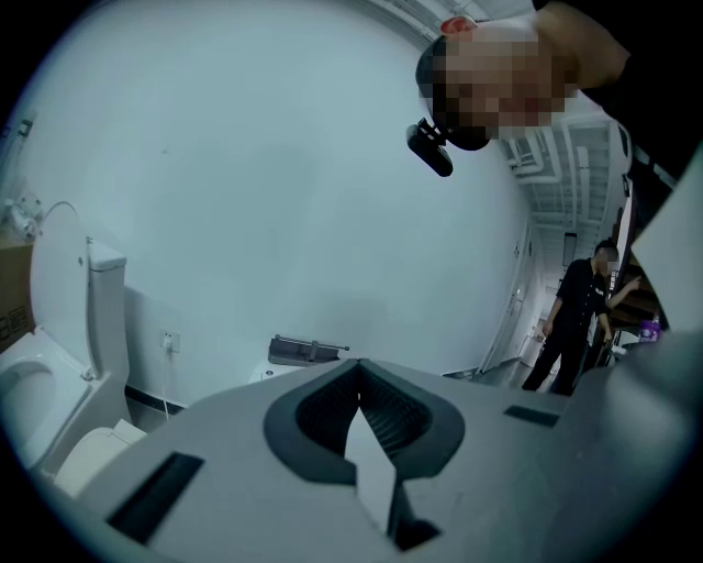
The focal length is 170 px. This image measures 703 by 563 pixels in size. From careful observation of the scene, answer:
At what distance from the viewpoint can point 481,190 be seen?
89.7 centimetres

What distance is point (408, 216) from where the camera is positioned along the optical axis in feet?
2.194

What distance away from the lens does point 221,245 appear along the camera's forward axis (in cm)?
41.8

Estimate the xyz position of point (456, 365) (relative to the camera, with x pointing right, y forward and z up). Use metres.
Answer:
(0.870, 1.184, -0.729)

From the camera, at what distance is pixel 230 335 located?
1.566ft

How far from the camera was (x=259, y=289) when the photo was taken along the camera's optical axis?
494 mm

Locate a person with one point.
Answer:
(570, 320)

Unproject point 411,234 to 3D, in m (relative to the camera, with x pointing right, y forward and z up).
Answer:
(0.253, 0.695, 0.200)

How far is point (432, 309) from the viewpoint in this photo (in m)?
0.859

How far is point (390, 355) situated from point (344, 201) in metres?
0.744

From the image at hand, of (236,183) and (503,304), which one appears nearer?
(236,183)

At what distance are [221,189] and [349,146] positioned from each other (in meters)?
0.457

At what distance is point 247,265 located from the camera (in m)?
0.464

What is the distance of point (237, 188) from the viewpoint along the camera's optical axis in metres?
0.402

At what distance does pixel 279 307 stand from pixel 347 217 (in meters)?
0.393

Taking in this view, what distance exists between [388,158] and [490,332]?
6.106ft

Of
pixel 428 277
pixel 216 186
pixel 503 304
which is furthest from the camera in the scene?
pixel 503 304

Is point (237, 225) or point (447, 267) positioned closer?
point (237, 225)
